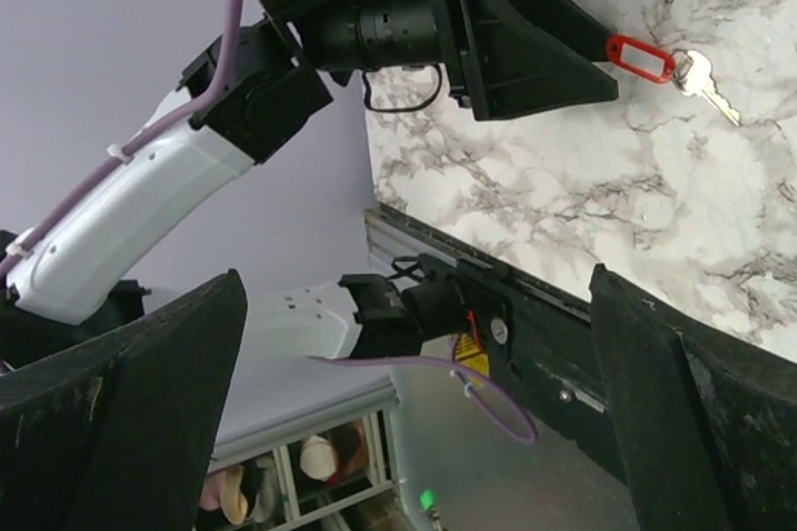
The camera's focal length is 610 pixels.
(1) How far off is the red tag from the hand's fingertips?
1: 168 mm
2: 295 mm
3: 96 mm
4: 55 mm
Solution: 2: 295 mm
